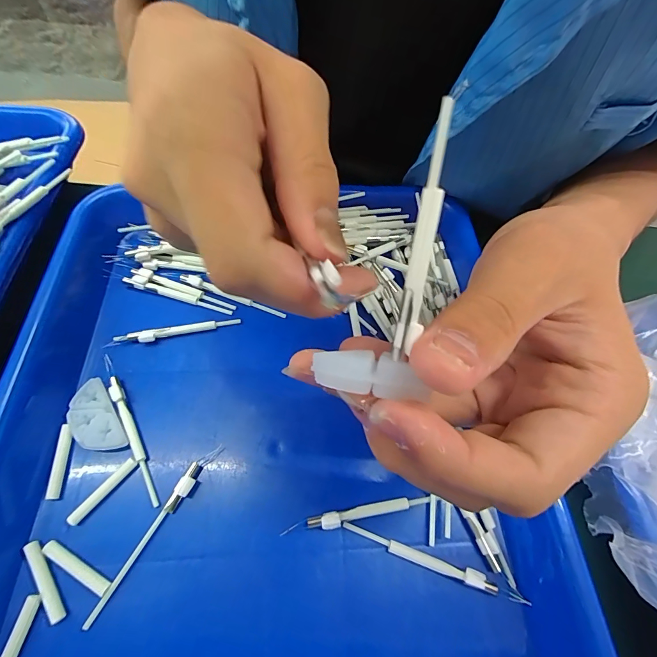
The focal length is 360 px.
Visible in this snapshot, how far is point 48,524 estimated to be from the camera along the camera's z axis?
158 millimetres

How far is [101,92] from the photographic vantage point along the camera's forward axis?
1.412 m

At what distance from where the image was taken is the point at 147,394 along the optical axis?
19.2 cm

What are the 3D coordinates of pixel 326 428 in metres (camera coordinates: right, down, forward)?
(-0.001, 0.052, 0.184)

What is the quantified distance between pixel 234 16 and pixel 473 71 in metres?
0.111

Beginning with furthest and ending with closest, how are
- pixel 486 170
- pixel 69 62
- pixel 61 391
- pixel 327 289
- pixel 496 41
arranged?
1. pixel 69 62
2. pixel 486 170
3. pixel 61 391
4. pixel 496 41
5. pixel 327 289

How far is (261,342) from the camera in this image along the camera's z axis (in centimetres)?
20.9

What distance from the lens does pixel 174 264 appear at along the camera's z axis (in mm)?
225

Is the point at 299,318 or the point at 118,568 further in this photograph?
the point at 299,318

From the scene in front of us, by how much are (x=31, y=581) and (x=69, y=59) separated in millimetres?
2119

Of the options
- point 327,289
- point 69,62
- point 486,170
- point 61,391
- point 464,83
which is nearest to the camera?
point 327,289

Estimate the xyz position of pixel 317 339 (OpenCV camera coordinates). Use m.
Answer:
(-0.006, 0.006, 0.206)

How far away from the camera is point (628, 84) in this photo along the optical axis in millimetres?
154

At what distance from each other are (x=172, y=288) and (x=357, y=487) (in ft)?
0.512

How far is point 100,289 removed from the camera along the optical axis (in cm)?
21.7

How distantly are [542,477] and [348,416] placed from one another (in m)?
0.104

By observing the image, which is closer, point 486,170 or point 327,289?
point 327,289

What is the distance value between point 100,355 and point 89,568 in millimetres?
99

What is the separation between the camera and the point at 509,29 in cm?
13.5

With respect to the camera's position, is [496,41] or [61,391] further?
[61,391]

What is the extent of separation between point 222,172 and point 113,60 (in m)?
2.010

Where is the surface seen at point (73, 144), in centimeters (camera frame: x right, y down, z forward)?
(-17.4, -12.5, 24.3)

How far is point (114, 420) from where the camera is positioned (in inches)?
6.97
